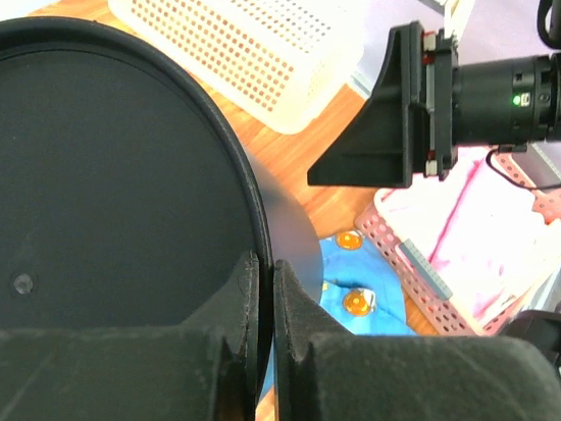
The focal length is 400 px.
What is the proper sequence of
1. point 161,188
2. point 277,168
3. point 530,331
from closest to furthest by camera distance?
1. point 161,188
2. point 530,331
3. point 277,168

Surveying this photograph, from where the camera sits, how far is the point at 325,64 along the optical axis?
0.556 metres

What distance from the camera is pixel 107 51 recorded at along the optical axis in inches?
6.19

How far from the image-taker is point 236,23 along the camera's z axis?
1.660ft

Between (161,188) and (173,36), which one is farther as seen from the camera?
(173,36)

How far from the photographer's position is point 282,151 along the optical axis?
1.841 feet

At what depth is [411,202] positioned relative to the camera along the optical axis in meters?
0.530

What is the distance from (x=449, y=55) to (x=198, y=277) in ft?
0.675

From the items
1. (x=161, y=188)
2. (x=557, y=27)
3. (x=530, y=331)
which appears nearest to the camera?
(x=161, y=188)

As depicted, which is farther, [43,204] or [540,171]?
[540,171]

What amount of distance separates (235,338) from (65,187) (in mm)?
123

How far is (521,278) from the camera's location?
0.496 meters

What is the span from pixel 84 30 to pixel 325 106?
19.54 inches

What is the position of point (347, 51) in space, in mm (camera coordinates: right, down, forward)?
(104, -247, 624)

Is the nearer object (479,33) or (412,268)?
(412,268)

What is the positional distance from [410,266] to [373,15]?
41.1 centimetres

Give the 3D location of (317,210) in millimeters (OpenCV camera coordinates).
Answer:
(50, 0, 541)

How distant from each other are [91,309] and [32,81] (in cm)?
9.9

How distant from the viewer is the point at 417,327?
1.673 feet

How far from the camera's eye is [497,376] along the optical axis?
0.106 ft

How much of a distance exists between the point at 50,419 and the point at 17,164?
0.169 meters

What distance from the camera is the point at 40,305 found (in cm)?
16.2

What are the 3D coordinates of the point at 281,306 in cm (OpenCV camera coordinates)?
(0.0, 2.3, 9.7)
